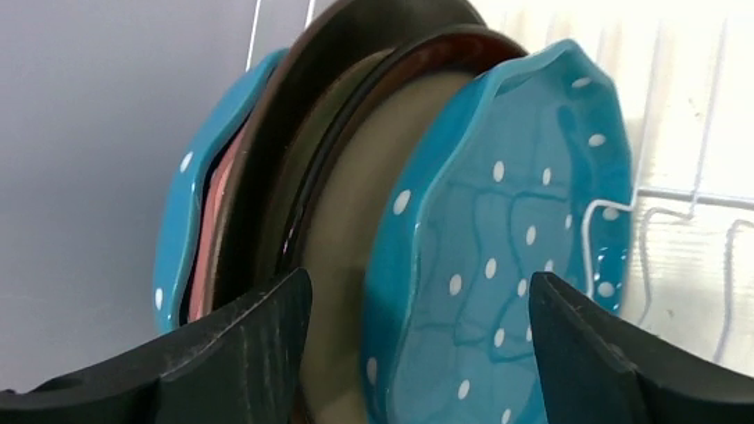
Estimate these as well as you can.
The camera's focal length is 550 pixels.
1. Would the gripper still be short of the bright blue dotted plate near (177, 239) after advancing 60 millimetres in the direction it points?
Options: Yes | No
No
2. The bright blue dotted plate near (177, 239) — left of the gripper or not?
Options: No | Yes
Yes
